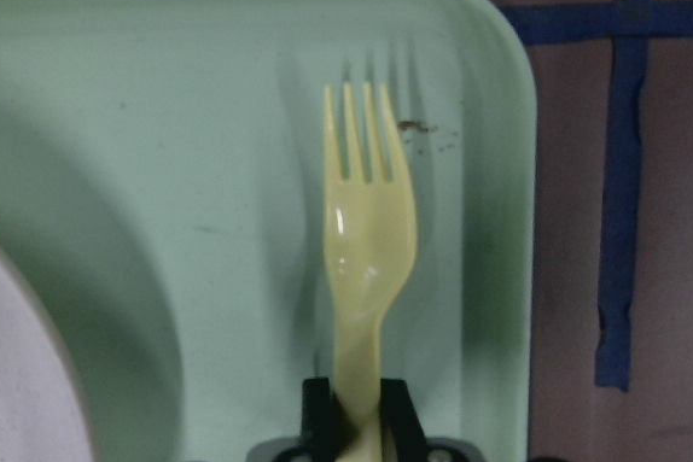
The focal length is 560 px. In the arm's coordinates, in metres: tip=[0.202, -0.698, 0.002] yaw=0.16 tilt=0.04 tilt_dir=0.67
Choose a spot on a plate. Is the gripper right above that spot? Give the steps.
Plate: pixel (5, 425)
Where the gripper would land: (354, 417)
Gap right in the image ≈ -0.097 m
Gap up in the image ≈ 0.003 m
Image right, in the arm's axes = (cos(yaw), sin(yaw)) = (cos(0.16), sin(0.16)) = (0.987, 0.159)
Image up, in the arm's axes = (-sin(yaw), cos(yaw)) = (-0.159, 0.987)
Move = gap right * image right + gap up * image up = -0.097 * (0.987, 0.159) + 0.003 * (-0.159, 0.987) = (-0.096, -0.012) m
Target = tip + move = (0.202, -0.698) + (-0.096, -0.012) = (0.106, -0.710) m
Length of the move = sqrt((-0.096)^2 + (-0.012)^2) = 0.097 m
Lined up (within 0.02 m)? 0.097 >= 0.02, so no
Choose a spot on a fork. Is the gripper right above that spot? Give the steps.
Fork: pixel (371, 226)
Where the gripper would land: (354, 417)
Gap right in the image ≈ 0.004 m
Gap up in the image ≈ 0.057 m
Image right, in the arm's axes = (cos(yaw), sin(yaw)) = (cos(0.16), sin(0.16)) = (0.987, 0.159)
Image up, in the arm's axes = (-sin(yaw), cos(yaw)) = (-0.159, 0.987)
Move = gap right * image right + gap up * image up = 0.004 * (0.987, 0.159) + 0.057 * (-0.159, 0.987) = (-0.005, 0.057) m
Target = tip + move = (0.202, -0.698) + (-0.005, 0.057) = (0.197, -0.641) m
Length of the move = sqrt((-0.005)^2 + 0.057^2) = 0.057 m
Lined up (within 0.02 m)? 0.057 >= 0.02, so no
